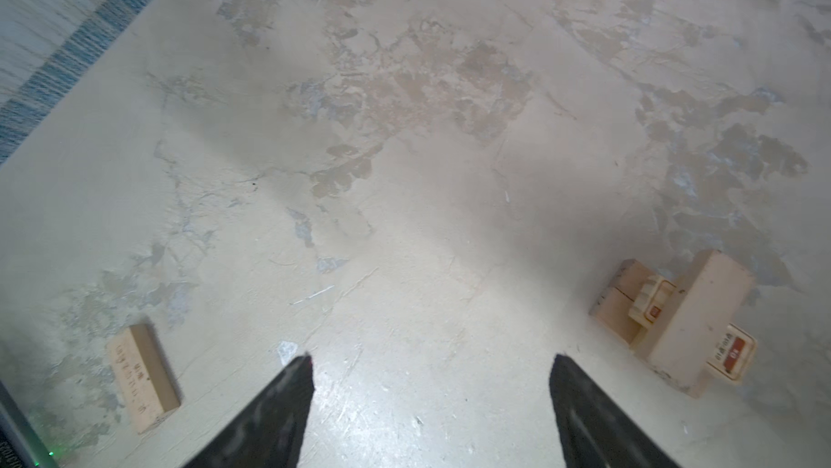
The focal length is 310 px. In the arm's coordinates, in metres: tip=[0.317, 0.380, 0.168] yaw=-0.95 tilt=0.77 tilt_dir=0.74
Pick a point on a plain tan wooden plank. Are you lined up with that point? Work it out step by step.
Plain tan wooden plank: pixel (678, 345)
Going straight down, the gripper lands at: (451, 333)
Offset right in the image ≈ 0.127 m
Offset up in the image ≈ -0.001 m
Image right, in the arm's axes = (cos(yaw), sin(yaw)) = (cos(-0.95), sin(-0.95)) = (0.582, -0.813)
Image up, in the arm's axes = (-sin(yaw), cos(yaw)) = (0.813, 0.582)
Move = offset right × image right + offset up × image up = 0.127 × (0.582, -0.813) + (-0.001) × (0.813, 0.582) = (0.073, -0.104) m
Goal = tip + move = (0.317, 0.380) + (0.073, -0.104) = (0.390, 0.276) m
Distance to move = √(0.073² + (-0.104)²) = 0.127 m
Lined up (within 0.02 m)? 0.127 ≥ 0.02, so no
